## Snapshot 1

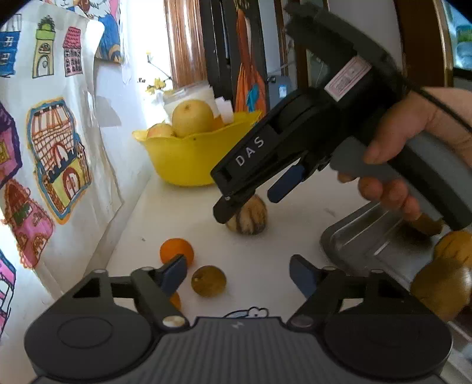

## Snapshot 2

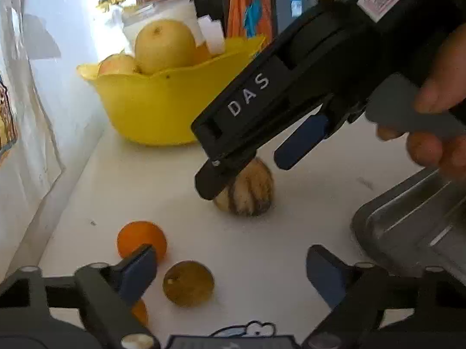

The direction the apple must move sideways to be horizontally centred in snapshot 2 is right.
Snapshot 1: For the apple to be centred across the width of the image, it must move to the right.
